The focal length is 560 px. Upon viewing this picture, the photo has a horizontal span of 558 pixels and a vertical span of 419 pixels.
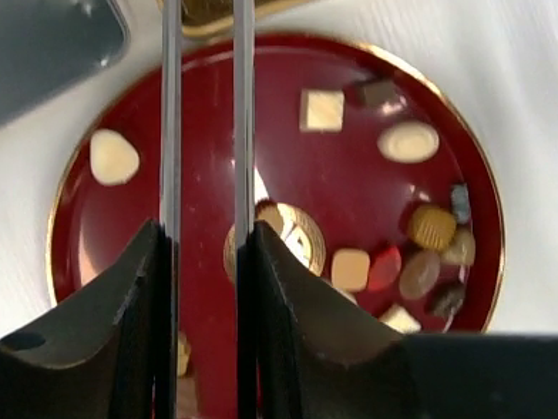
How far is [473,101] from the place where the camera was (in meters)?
0.39

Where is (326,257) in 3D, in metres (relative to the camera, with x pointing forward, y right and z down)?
(0.395, 0.032, 0.032)

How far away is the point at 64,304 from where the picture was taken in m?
0.09

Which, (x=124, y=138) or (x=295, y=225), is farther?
(x=295, y=225)

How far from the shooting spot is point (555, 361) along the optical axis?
3.6 cm

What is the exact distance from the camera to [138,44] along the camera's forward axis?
34.9cm

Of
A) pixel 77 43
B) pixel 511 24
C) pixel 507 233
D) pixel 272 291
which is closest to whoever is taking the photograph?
pixel 272 291

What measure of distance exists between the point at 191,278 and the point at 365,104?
0.17 meters

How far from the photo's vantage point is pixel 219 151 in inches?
14.61

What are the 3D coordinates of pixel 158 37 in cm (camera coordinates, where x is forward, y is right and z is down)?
(34.9, -7.8, -11.1)

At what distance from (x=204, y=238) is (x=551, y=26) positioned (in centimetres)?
27.3

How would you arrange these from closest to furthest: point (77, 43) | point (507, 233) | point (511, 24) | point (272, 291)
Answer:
point (272, 291) < point (77, 43) < point (511, 24) < point (507, 233)

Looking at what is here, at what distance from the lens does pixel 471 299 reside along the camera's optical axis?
1.343ft

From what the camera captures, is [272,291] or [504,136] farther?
[504,136]

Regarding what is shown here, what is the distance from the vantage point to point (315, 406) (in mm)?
59

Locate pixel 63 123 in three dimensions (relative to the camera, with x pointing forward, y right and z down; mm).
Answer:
(355, -143, -57)

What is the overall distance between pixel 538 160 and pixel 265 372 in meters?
0.36

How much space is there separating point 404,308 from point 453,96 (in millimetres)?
151

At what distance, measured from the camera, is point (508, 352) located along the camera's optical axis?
1.41 inches

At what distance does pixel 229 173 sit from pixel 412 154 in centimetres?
12.1

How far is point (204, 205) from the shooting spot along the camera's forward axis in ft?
1.24

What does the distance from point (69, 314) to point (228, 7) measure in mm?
274

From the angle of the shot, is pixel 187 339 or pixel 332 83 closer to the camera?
pixel 332 83
